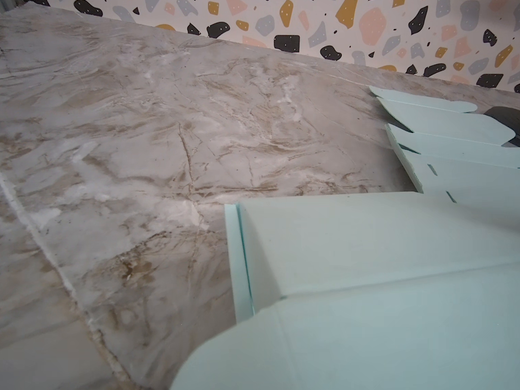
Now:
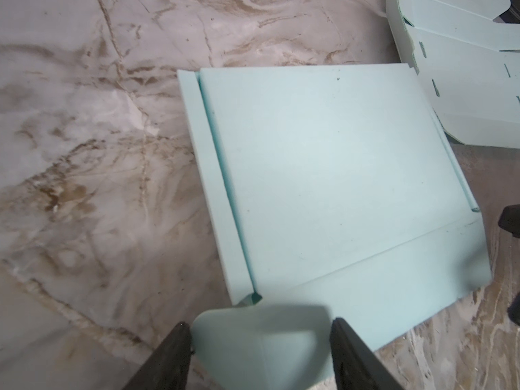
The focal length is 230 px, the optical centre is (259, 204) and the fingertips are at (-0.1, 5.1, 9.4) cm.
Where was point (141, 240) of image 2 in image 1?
[181, 309]
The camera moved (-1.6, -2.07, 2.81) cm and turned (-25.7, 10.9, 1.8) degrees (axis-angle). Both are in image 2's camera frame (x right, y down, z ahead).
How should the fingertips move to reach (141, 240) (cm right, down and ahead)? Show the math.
Same point in image 1: (181, 309)
Lens distortion: small, but non-square pixels can throw off triangulation
Estimated depth ≈ 12.1 cm
Right of the camera = (x - centre x) * depth / focal length = (141 - 259) * 12.1 / 230 = -6.2 cm
Down from the camera = (y - centre y) * depth / focal length = (240 - 204) * 12.1 / 230 = 1.9 cm
From the fingertips = (right, down, depth) - fingertips = (-6.2, 1.9, 12.1) - (-0.1, 5.1, 9.4) = (-6.1, -3.2, 2.7) cm
Between the fingers? no
